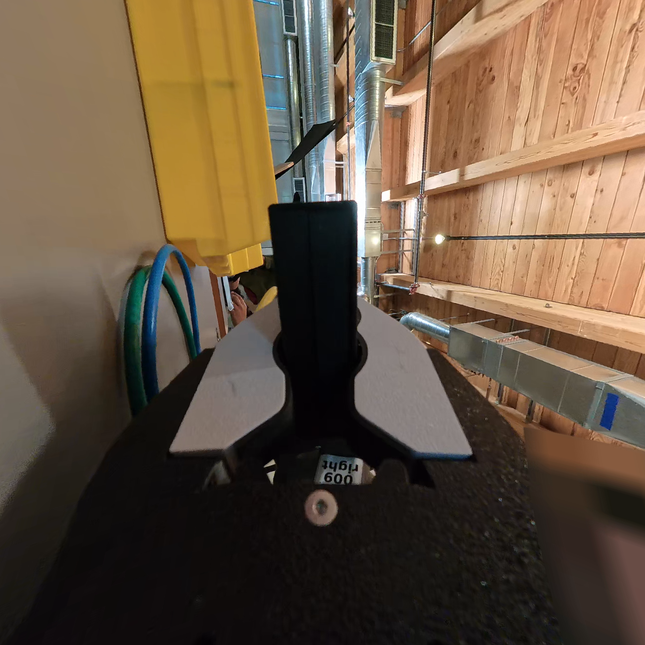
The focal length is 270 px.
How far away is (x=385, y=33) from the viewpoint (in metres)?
3.038

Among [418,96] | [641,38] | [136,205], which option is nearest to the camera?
[136,205]

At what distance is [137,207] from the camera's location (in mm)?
180

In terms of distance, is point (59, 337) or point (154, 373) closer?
point (59, 337)

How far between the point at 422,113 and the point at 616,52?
2.128m

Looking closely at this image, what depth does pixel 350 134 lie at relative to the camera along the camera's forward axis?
4702mm

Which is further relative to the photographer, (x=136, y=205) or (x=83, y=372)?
(x=136, y=205)

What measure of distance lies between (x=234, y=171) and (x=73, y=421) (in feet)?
0.780

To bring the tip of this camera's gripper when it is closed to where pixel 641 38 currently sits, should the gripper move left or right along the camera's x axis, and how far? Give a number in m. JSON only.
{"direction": "right", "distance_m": 2.044}

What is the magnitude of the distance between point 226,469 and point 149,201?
0.225 m

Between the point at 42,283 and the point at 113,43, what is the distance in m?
0.207

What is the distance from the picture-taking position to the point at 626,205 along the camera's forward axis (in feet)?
6.251

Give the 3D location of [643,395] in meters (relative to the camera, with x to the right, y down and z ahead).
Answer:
(1.652, 0.378, 1.392)

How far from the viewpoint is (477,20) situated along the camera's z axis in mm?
2358

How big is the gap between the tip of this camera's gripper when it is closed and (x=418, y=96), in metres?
4.744

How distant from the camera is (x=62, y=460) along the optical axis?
7.8cm

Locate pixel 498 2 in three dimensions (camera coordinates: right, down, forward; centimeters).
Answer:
(142.1, -258.7, 219.0)

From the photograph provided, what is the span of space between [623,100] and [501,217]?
105.1cm

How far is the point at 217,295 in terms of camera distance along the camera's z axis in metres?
0.657

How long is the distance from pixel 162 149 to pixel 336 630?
31.5cm

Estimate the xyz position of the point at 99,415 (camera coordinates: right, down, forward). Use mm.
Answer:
(-82, 34, 100)

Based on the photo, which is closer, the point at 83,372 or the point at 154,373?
the point at 83,372

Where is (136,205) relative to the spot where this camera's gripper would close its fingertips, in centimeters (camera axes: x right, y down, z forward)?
(-12.2, -6.6, 3.5)

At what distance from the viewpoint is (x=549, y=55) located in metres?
2.200

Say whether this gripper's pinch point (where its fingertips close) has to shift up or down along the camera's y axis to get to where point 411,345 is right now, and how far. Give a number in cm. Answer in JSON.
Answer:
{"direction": "down", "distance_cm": 1.9}

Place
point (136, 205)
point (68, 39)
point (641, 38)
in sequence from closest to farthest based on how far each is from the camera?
point (68, 39)
point (136, 205)
point (641, 38)

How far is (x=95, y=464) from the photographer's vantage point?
0.093 meters
